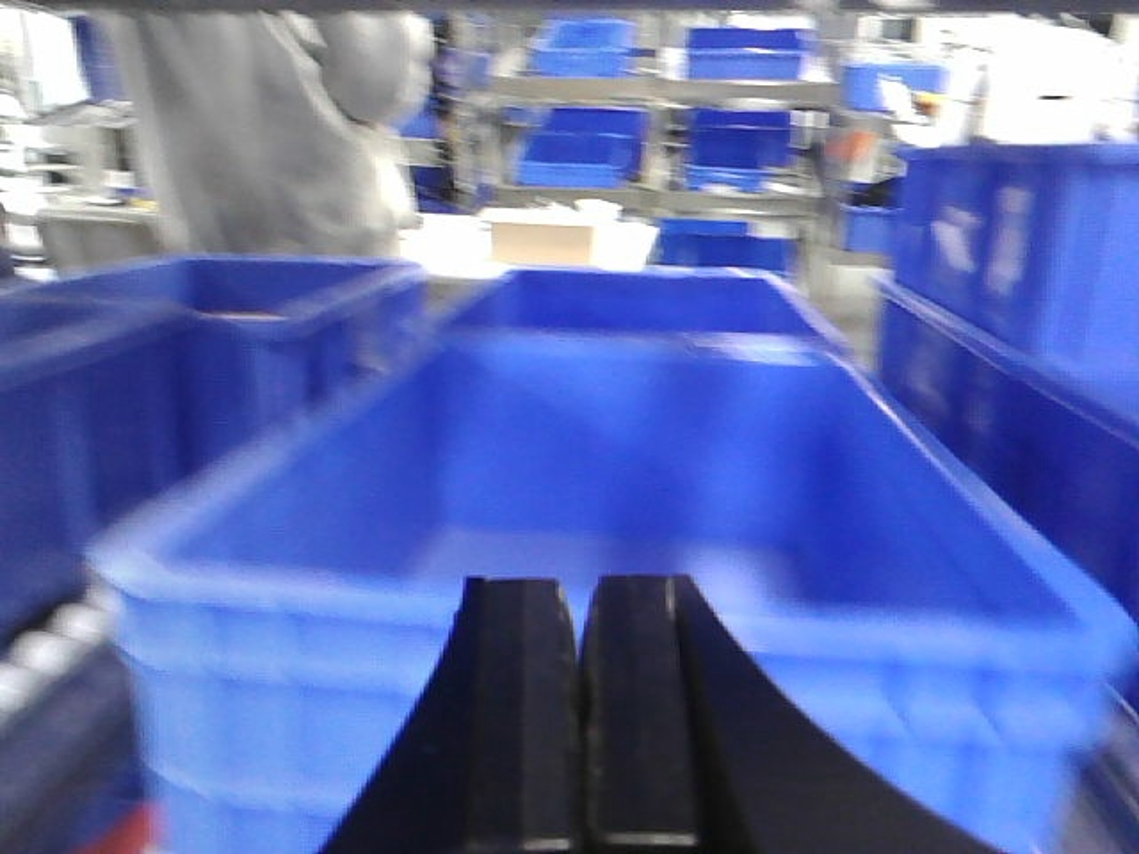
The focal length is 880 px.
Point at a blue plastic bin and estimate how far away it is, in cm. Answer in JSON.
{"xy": [1015, 232], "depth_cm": 70.5}
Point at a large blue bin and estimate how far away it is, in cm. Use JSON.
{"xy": [290, 586], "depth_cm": 25.2}
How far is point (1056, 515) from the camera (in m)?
0.60
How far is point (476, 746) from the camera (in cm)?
8.0
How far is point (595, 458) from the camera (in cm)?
65.6
